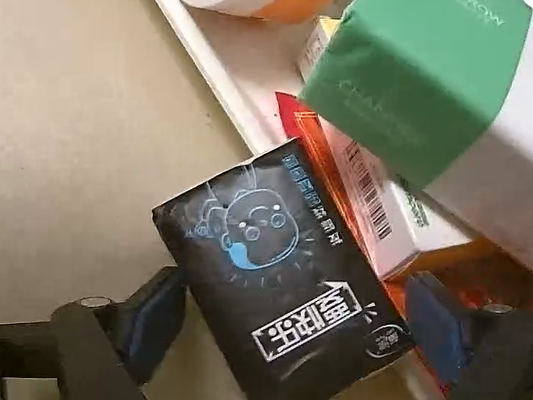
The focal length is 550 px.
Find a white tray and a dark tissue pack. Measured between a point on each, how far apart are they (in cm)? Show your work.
White tray: at (246, 60), depth ≈ 22.1 cm
Dark tissue pack: at (299, 314), depth ≈ 13.7 cm
Difference across the image ≈ 8.1 cm
Depth difference = 22.1 - 13.7 = 8.4 cm
Total distance = √(difference across the image² + depth difference²) = √(8.1² + 8.4²) = 11.7 cm
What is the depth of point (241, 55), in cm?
22.1
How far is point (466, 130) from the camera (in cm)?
15.7
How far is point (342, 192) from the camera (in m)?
0.21
